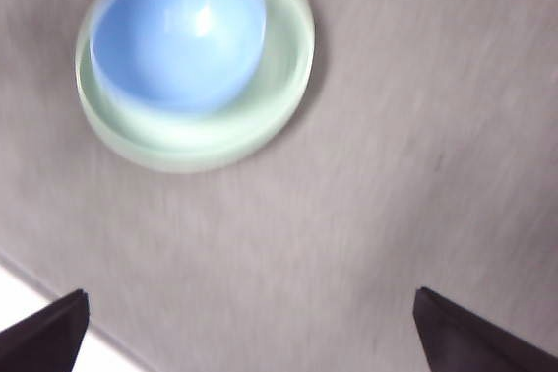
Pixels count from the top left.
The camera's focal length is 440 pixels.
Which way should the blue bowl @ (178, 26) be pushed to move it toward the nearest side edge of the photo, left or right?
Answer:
Left
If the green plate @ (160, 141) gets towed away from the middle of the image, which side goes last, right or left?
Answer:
Right
